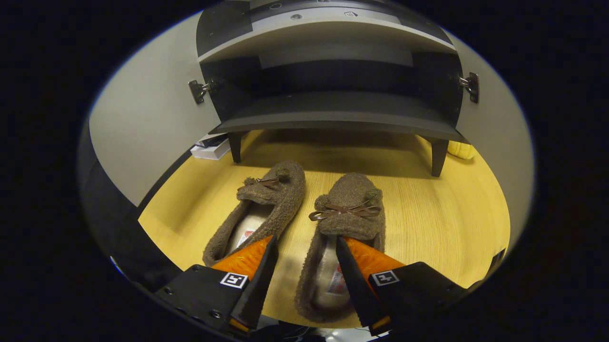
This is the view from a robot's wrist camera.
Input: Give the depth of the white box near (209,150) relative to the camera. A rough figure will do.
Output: I'd estimate 37 centimetres.
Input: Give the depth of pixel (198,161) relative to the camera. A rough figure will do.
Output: I'd estimate 40 centimetres.
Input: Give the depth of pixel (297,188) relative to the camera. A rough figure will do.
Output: I'd estimate 21 centimetres.
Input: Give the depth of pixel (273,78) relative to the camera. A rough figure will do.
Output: I'd estimate 41 centimetres.
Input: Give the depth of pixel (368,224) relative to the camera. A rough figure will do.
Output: I'd estimate 13 centimetres.
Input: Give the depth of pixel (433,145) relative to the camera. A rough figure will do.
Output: I'd estimate 20 centimetres.
